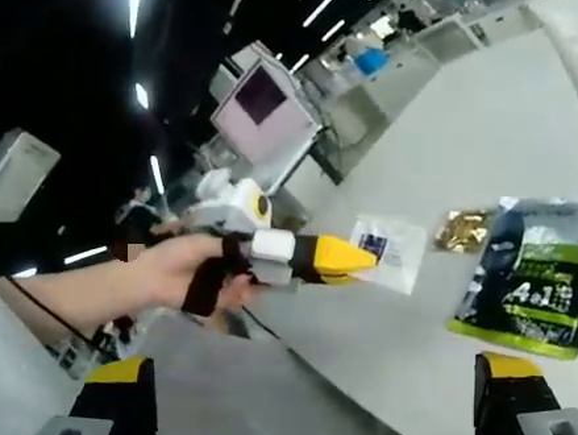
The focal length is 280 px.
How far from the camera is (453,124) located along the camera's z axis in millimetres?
470

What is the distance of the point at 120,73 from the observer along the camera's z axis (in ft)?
7.865

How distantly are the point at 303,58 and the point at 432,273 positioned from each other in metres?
4.879

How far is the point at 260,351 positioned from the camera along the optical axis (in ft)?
1.043

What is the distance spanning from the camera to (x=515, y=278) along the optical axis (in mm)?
167

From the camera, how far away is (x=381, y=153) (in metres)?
0.641

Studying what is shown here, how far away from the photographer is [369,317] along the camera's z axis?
279 millimetres

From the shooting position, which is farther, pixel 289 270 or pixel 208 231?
pixel 208 231

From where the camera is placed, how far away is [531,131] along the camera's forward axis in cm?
26.9

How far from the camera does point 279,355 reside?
0.327 m

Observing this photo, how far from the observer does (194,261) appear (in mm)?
250

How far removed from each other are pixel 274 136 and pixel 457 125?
0.491 metres

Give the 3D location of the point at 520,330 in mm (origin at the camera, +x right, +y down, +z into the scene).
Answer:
(165, 78, 136)

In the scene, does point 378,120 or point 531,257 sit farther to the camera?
point 378,120

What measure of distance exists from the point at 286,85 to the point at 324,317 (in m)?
0.555

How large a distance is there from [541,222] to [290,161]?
50.8cm

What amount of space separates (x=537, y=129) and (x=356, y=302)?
35.6 cm

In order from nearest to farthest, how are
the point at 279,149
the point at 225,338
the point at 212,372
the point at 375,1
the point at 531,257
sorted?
1. the point at 531,257
2. the point at 212,372
3. the point at 225,338
4. the point at 279,149
5. the point at 375,1

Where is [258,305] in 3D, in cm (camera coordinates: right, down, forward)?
(-5.8, 16.3, 50.3)

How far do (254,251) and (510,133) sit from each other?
396 mm

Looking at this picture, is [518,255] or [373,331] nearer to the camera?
[518,255]

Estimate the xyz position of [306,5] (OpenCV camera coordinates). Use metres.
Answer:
(0.194, -3.565, 3.692)

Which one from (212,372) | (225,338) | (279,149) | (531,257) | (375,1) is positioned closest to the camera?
(531,257)
